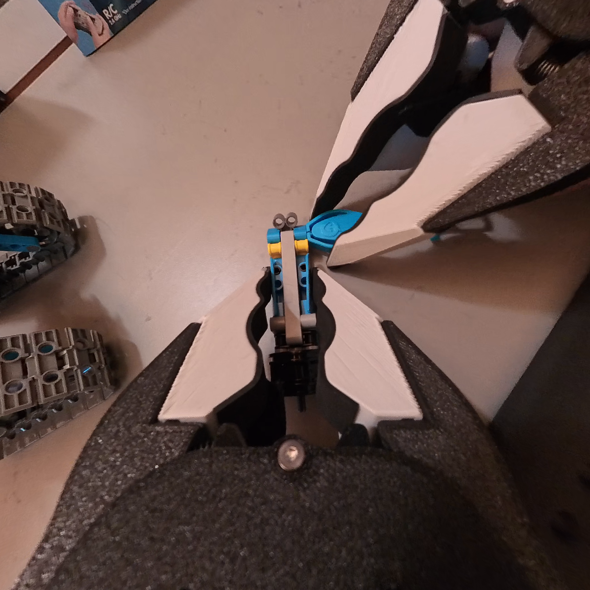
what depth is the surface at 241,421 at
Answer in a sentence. The camera is 7.1 centimeters from the surface at 241,421.
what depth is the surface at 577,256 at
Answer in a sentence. The camera is 13.2 centimeters from the surface at 577,256.
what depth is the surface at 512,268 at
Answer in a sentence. The camera is 13.7 centimeters from the surface at 512,268.
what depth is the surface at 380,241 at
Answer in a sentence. The camera is 11.2 centimeters from the surface at 380,241.
